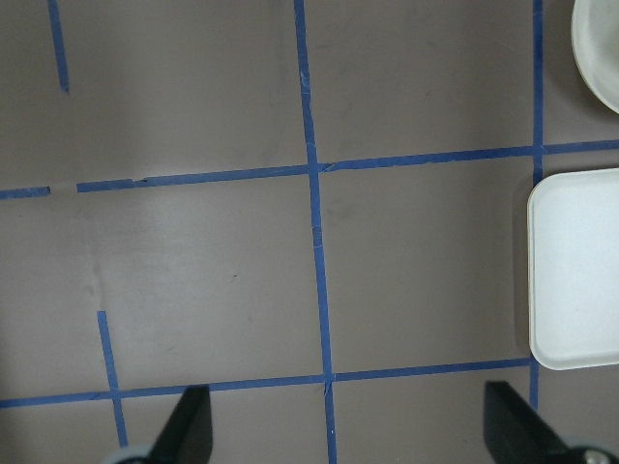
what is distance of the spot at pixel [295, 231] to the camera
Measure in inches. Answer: approx. 19.0 in
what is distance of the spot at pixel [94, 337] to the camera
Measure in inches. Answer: approx. 19.6 in
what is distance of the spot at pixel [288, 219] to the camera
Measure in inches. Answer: approx. 18.9 in
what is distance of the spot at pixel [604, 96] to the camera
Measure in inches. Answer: approx. 17.4 in
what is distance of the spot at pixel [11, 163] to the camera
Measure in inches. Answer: approx. 18.4 in
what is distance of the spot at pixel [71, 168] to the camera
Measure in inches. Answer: approx. 18.4 in
